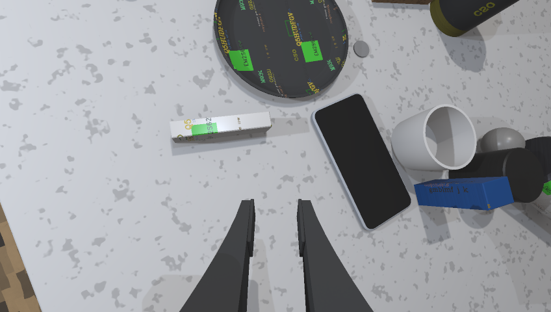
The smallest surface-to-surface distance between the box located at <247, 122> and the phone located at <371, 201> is 2.0 in.
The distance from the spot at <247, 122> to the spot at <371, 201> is 6.3 in.
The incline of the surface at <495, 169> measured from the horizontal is 90°.
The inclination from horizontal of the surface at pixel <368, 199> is 0°.
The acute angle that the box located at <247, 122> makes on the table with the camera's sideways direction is 10°.
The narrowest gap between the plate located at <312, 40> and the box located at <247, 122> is 0.9 in.
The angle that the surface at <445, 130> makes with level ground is 86°.
